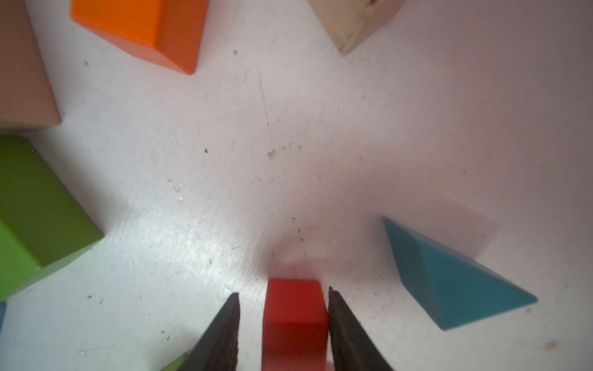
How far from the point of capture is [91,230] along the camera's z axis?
0.343 ft

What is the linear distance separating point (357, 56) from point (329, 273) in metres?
0.103

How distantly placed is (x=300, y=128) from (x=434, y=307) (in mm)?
91

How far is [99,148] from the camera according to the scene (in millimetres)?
103

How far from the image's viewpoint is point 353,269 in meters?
0.114

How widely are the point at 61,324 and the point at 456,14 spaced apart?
0.846 ft

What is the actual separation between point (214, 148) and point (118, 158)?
0.158 ft

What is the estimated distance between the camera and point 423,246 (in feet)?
0.273

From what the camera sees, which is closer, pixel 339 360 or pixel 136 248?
pixel 339 360

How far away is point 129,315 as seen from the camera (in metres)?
0.120

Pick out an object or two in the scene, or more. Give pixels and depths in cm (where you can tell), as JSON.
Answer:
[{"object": "small red block", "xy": [293, 307], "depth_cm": 8.5}, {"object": "teal triangle", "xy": [449, 282], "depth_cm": 8.3}, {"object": "green brick", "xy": [32, 208]}, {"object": "orange brick", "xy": [138, 28], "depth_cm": 7.2}, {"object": "plain wood block", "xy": [353, 22], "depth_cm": 7.6}]

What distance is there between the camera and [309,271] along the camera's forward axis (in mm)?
115

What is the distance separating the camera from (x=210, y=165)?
0.343ft

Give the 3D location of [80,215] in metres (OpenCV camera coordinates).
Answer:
(-0.103, 0.014, 0.103)

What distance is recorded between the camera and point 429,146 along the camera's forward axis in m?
0.103

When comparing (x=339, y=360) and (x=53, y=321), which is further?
(x=53, y=321)

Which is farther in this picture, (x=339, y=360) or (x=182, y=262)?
(x=182, y=262)

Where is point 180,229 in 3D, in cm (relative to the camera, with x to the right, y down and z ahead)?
(-5.7, 2.2, 11.1)
